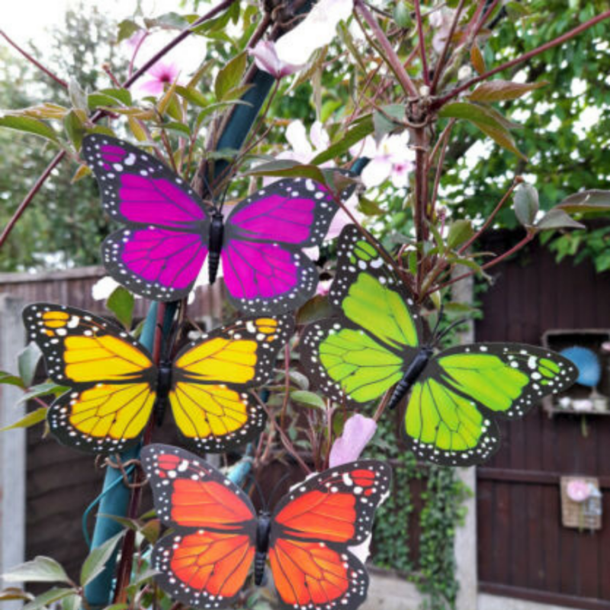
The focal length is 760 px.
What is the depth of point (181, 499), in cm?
50.5
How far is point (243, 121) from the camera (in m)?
0.59
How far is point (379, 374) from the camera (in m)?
0.53
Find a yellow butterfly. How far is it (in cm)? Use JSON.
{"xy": [142, 383], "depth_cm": 50.4}
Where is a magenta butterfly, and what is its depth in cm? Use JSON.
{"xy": [203, 232], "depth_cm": 50.4}
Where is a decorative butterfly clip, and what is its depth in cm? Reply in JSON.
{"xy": [413, 364], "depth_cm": 53.0}
